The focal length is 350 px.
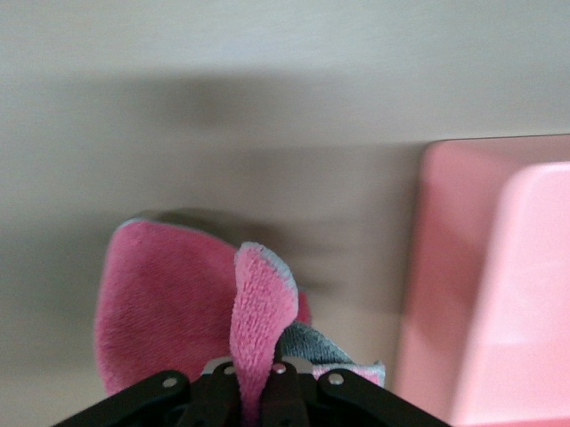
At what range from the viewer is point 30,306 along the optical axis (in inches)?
10.59

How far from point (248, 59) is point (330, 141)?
75 millimetres

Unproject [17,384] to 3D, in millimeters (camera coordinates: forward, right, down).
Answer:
(297, -234, 148)

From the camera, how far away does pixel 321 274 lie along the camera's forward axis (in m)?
0.278

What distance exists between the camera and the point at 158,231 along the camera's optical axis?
8.89 inches

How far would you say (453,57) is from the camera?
0.731 ft

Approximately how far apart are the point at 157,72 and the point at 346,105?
0.123m

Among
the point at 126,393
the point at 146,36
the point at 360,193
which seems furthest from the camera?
the point at 360,193

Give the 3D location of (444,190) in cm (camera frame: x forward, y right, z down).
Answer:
(20.5, 9.4, -1.4)

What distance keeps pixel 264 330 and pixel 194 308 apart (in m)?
0.090

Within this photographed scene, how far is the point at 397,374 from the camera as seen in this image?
304 mm

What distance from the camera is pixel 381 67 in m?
0.222

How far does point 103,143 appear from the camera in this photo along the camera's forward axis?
22.7cm

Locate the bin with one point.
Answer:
[499, 284]

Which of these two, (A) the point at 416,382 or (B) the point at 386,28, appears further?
(A) the point at 416,382

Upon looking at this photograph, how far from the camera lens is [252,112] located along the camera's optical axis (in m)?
0.226

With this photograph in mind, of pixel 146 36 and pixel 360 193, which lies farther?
pixel 360 193

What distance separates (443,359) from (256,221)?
15.4cm
